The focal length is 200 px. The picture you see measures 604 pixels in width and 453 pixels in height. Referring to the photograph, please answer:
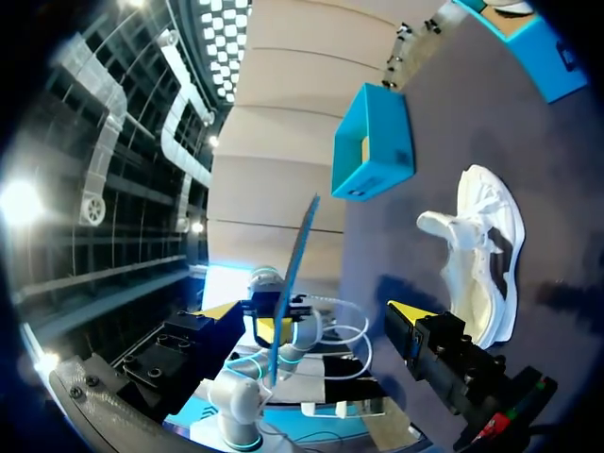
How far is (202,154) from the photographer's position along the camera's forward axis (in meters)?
5.50

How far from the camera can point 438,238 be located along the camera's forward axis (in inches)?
14.67

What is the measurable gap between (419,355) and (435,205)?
1.347ft

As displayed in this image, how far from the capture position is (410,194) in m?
0.49

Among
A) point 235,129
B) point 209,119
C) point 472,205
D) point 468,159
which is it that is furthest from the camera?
point 209,119

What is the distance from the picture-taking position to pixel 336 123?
6.959 feet

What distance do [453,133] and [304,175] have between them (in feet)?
5.51

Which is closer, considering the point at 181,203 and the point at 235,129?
the point at 235,129

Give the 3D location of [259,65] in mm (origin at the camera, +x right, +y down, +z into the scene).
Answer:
(-658, -1956, 1653)

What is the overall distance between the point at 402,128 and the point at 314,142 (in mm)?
1630

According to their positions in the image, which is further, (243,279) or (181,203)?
(181,203)

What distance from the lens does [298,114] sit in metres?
2.05

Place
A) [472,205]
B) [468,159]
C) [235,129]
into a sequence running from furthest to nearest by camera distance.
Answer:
[235,129] > [468,159] > [472,205]

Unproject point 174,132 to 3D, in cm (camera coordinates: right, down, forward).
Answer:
(-379.7, -268.6, 385.8)

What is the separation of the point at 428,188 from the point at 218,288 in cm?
195.3

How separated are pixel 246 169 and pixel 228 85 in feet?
15.00

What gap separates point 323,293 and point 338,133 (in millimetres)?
1774

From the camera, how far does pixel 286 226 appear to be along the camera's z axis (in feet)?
6.52

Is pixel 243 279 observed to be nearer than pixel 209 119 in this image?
Yes

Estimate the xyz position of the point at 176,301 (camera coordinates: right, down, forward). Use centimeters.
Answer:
(-440.4, 220.8, 494.6)

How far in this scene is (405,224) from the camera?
1.662 feet

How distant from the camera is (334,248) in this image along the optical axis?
2.09m

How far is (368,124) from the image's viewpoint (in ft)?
1.48
